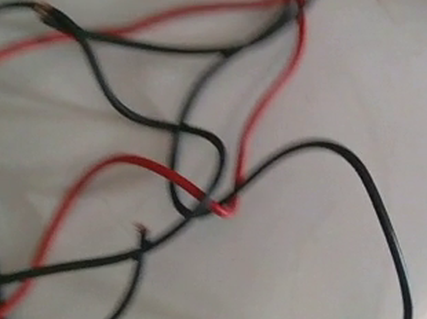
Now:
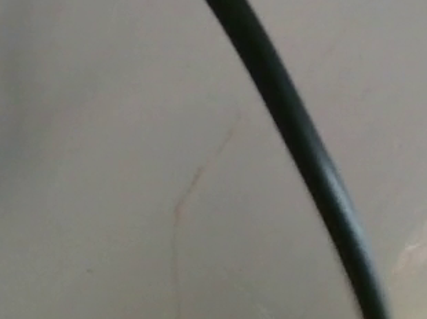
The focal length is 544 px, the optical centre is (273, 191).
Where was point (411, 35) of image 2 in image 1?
[412, 180]
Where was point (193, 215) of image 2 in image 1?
[307, 246]
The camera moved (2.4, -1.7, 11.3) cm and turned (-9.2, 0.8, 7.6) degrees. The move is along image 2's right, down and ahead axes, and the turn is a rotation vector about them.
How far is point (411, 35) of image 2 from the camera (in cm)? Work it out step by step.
Same point in image 1: (412, 180)
Lens distortion: small
Corrected for the turn = (412, 180) rotated by (9.2, -0.8, -7.6) degrees = (398, 74)
Disparity in y = 74 − 35 = 39 px
Pixels from centre = 74 − 191 = -117 px
Depth = (focal length × move down − pixels from centre × move ahead) / disparity = (544 × (-1.7) − (-117) × 11.3) / 39 = (-924.8 − (-1322.1)) / 39 = 397.3 / 39 = 10.2 cm
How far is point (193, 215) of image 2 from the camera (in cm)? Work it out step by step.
Same point in image 1: (307, 246)
Lens distortion: small
Corrected for the turn = (307, 246) rotated by (9.2, -0.8, -7.6) degrees = (300, 154)
Disparity in x = 300 − 193 = 107 px
Pixels from centre = 300 − 273 = 27 px
Depth = (focal length × move right − pixels from centre × move ahead) / disparity = (544 × 2.4 − 27 × 11.3) / 107 = (1305.6 − 305.1) / 107 = 1000.5 / 107 = 9.4 cm
